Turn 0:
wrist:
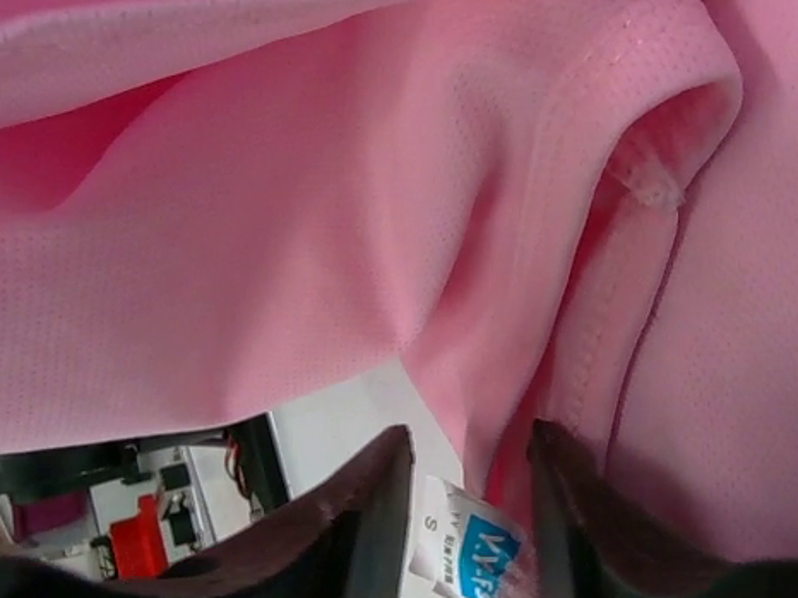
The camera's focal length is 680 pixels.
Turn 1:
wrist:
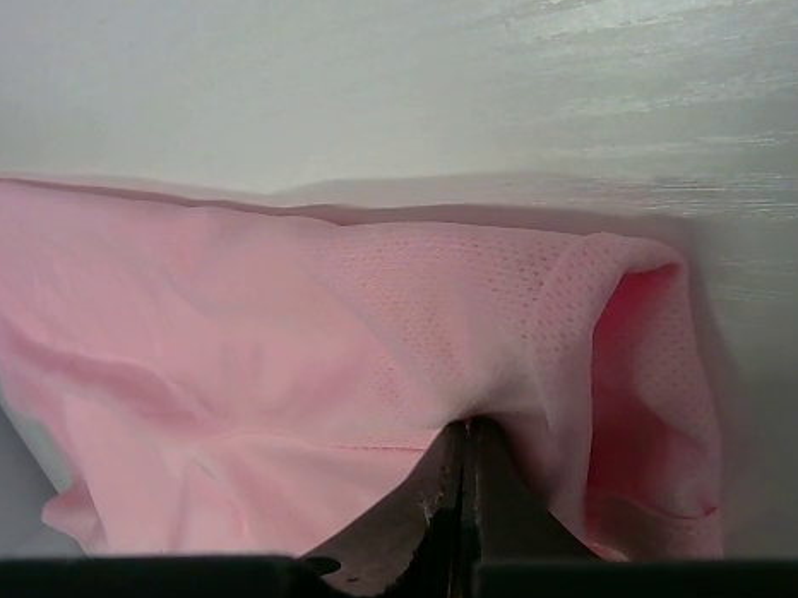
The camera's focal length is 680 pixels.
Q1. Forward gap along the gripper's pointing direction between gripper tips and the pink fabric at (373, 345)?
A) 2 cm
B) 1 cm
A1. A) 2 cm

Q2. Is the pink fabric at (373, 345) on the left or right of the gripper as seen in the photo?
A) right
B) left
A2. B) left

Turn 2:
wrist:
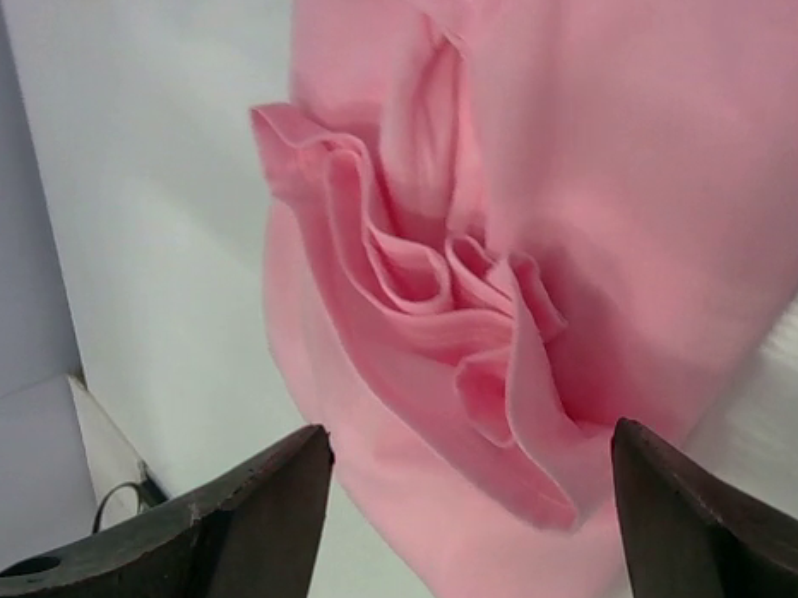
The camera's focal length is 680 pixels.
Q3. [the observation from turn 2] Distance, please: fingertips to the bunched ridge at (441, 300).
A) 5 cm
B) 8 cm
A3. B) 8 cm

